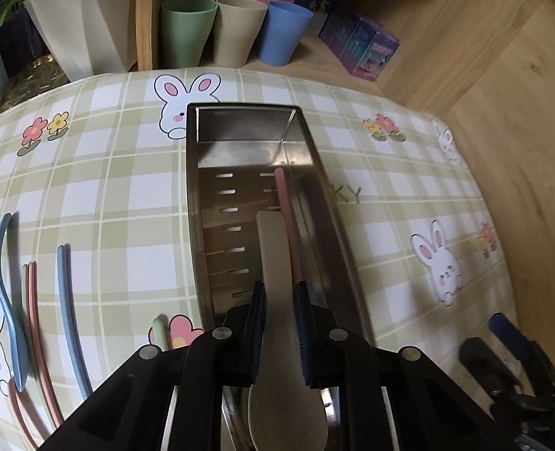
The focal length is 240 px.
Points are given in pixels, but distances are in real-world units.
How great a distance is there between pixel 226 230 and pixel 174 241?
39 mm

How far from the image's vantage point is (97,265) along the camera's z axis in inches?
5.32

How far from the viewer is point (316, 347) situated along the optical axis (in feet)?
0.248

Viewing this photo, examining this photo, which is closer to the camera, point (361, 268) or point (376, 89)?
point (361, 268)

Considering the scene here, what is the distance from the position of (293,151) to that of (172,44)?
215mm

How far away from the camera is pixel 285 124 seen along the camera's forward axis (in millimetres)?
204

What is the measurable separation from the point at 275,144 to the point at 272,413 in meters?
0.212

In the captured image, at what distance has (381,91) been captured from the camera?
40.1cm

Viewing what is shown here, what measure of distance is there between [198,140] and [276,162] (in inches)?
2.89

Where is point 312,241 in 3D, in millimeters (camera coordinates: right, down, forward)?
(27, 12, 180)

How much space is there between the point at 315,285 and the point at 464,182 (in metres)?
0.355

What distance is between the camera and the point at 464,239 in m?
0.261

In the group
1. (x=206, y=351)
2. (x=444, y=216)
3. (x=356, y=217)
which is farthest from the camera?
(x=444, y=216)

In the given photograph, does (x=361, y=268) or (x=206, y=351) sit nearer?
(x=206, y=351)

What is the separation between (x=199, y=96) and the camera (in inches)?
8.60

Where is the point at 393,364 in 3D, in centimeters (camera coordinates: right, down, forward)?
(4.0, 4.8, 6.7)

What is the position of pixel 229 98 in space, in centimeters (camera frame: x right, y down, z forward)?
(-5.2, -13.7, 23.1)

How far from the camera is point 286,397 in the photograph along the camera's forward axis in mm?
93

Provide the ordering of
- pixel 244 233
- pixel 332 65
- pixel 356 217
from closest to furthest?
pixel 244 233, pixel 356 217, pixel 332 65

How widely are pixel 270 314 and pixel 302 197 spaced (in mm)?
103

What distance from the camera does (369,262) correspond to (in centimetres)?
19.8

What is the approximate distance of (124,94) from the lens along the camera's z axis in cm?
18.9
